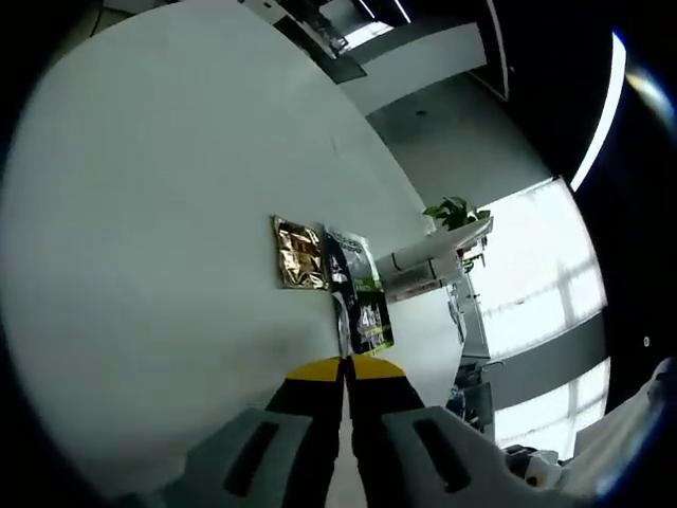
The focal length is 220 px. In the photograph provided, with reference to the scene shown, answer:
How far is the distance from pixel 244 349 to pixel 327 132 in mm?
414

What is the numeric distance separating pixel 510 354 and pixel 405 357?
2488 mm

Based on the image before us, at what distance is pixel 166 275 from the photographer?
96mm

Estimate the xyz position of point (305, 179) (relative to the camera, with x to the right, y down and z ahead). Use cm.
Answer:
(-4.5, -9.2, 26.1)

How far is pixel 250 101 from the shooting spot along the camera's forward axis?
0.701 feet

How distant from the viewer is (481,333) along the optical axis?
202.3cm

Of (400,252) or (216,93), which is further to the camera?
(400,252)

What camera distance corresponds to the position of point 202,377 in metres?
0.092

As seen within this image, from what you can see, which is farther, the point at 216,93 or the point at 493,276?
the point at 493,276

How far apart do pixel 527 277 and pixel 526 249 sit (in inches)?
12.84

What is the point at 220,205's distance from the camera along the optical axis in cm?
14.5

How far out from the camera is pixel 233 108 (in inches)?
7.24

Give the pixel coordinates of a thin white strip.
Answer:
(342, 326)

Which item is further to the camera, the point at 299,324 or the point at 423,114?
the point at 423,114

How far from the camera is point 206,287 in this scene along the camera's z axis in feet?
0.384

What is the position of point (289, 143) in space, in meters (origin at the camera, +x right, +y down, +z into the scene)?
(-0.068, -0.144, 0.259)

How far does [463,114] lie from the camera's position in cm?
243.1

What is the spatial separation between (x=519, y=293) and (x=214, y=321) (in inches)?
107.70
